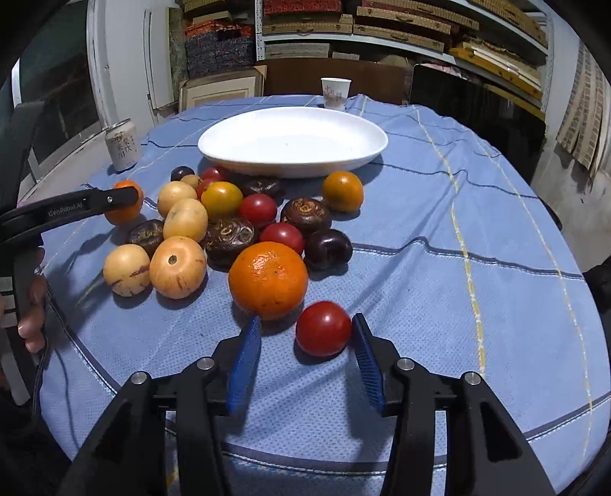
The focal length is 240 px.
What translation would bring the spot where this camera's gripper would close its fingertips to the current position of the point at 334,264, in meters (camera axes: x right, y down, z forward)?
(0.017, -0.034, 0.030)

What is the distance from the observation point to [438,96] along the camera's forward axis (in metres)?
2.252

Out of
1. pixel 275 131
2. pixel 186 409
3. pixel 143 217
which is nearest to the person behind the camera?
pixel 186 409

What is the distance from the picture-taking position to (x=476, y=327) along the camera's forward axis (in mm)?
131

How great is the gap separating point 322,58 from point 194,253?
144.8 centimetres

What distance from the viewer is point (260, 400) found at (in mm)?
105

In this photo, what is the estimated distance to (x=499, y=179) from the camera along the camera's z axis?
284 mm

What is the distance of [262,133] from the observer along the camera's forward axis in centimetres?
33.4

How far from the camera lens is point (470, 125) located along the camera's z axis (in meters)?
1.998

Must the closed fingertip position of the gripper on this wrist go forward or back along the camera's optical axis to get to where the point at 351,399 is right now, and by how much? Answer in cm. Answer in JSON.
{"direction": "back", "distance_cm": 2.3}

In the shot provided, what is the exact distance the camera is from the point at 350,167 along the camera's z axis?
228 mm

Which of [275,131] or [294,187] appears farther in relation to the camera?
[275,131]

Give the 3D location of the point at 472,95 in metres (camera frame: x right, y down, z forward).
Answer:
(1.953, -1.946, 1.734)

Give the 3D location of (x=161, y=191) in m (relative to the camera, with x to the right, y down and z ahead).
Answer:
(-0.137, -0.065, 0.185)

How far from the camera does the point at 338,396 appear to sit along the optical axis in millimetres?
107

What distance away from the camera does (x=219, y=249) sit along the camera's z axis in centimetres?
15.8

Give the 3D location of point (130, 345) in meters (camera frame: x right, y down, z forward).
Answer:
(-0.120, 0.058, 0.120)

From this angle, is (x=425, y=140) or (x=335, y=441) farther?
(x=425, y=140)

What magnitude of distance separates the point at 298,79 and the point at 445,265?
1429 mm

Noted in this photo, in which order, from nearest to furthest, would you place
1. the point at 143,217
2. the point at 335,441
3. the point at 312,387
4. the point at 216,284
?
the point at 335,441
the point at 312,387
the point at 216,284
the point at 143,217

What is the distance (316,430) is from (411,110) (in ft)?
2.435

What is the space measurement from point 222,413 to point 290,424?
2.08 inches

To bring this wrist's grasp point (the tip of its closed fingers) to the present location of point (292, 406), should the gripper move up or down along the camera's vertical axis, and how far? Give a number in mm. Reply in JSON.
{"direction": "down", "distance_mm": 38}

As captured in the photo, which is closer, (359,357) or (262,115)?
(359,357)

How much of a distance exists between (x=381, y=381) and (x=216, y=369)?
0.057m

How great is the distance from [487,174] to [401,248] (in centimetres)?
28.4

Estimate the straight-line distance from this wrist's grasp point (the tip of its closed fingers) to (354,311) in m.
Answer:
0.032
